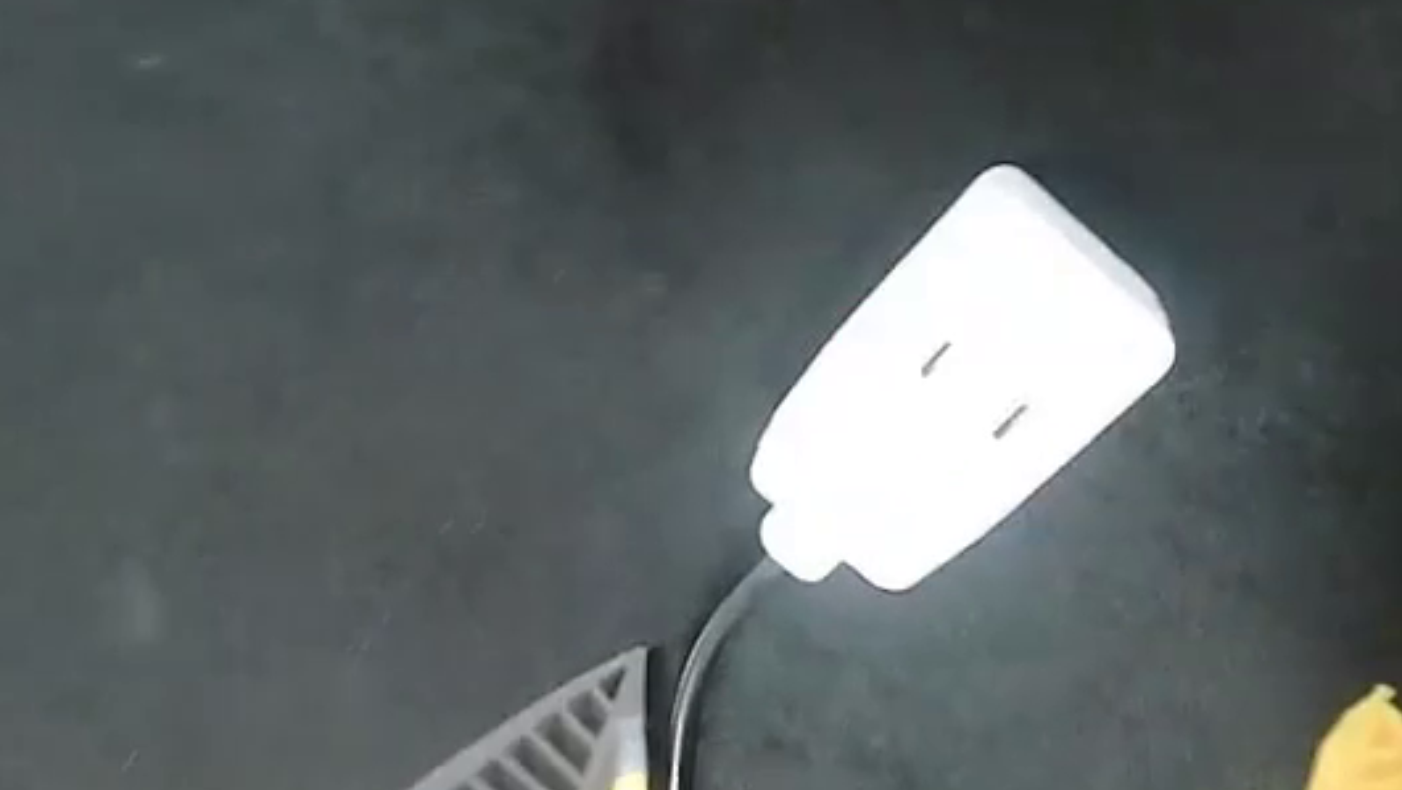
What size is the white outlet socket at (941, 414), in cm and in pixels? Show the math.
Actual size ≈ 6.0 cm
Edge pixels: (792, 574), (1102, 242)
Size in pixels = √((1102 − 792)² + (574 − 242)²) = 454 px
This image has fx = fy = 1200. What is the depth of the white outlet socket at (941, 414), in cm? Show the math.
Distance from the camera = focal length × actual size / size in pixels = 1200 × 6.0 / 454 = 15.9 cm
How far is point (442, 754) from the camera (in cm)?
19.9
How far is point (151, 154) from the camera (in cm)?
17.2
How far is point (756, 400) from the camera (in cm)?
16.9
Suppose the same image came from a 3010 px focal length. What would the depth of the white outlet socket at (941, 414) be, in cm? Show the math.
Distance from the camera = focal length × actual size / size in pixels = 3010 × 6.0 / 454 = 39.8 cm
